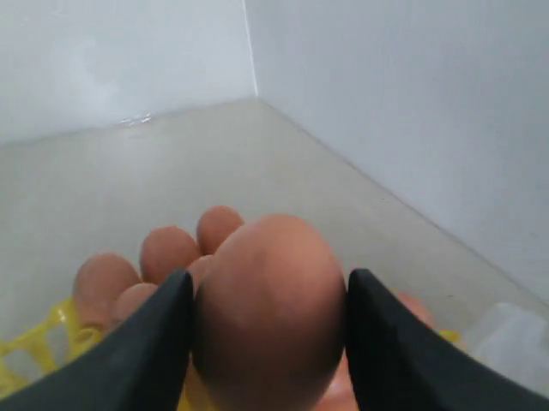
What's the distance to pixel (239,287) from the camera position?
(A) 0.19 m
(B) 0.10 m
(C) 0.38 m
=> (B)
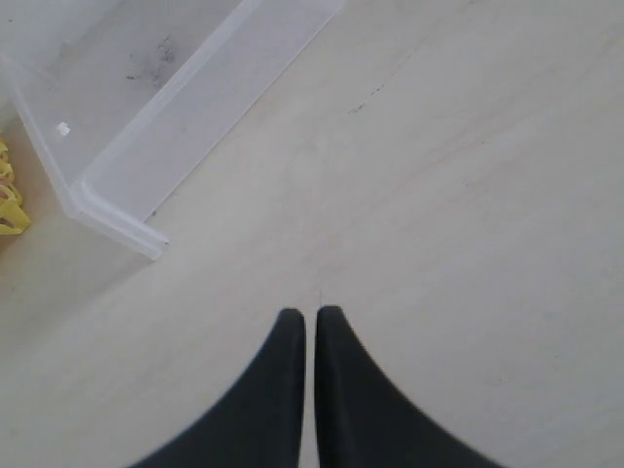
What's the distance to pixel (608,102) from the camera position?
(A) 0.22 m
(B) 0.61 m
(C) 0.43 m
(D) 0.31 m
=> (A)
